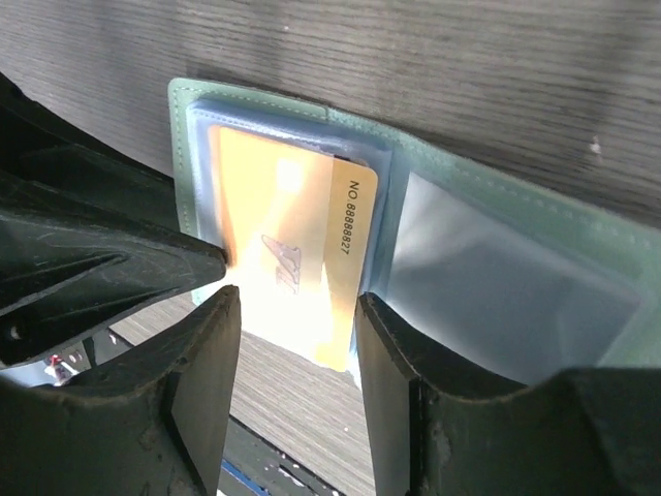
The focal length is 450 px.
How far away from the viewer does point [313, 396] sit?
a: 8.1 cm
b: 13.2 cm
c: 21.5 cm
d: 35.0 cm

c

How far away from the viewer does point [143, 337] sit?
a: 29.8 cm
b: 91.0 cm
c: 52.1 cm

a

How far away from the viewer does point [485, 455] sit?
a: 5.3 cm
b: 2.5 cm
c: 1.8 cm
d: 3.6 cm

a

